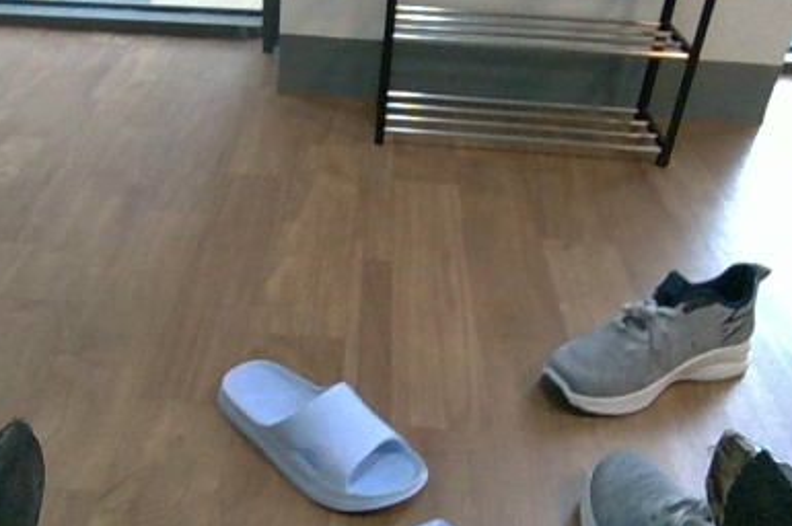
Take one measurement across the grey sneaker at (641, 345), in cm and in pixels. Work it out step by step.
Actual size ≈ 22.7 cm
Edges: (549, 378), (753, 307)
Size in the image = √((753 − 549)² + (378 − 307)²) = 216 px
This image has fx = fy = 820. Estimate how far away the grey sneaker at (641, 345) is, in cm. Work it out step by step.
Depth = focal length × actual size ÷ size in the image = 820 × 22.7 ÷ 216 = 86.2 cm
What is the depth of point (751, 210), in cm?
121.8
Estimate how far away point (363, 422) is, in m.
0.75
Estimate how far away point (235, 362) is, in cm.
90.9
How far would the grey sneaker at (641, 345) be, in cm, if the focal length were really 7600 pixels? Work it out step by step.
Depth = focal length × actual size ÷ size in the image = 7600 × 22.7 ÷ 216 = 798.7 cm
